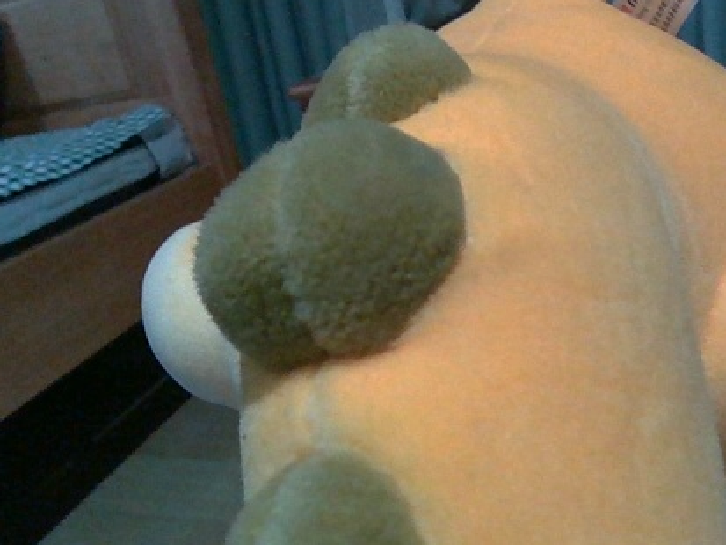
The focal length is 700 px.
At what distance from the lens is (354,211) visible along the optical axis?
2.45 inches

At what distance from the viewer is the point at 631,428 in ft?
0.222

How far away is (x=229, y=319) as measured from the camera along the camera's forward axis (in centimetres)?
6.7

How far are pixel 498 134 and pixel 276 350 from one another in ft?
0.115

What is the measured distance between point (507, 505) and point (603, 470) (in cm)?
1.1

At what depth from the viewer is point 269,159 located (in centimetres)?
7.0

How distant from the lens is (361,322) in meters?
0.064

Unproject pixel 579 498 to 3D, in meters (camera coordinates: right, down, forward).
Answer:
(0.019, 0.020, 0.061)

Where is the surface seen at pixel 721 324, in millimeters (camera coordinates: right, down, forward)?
(56, 8, 104)

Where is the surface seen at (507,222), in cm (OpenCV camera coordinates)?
(1.5, -0.5, 7.3)

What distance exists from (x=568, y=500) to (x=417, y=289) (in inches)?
0.92

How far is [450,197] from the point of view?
0.221 ft

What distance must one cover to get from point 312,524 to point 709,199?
8.4cm

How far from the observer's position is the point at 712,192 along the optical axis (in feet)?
0.353

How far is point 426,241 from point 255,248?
1.5 cm

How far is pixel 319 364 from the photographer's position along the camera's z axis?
2.65 inches

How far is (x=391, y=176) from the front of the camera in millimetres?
64
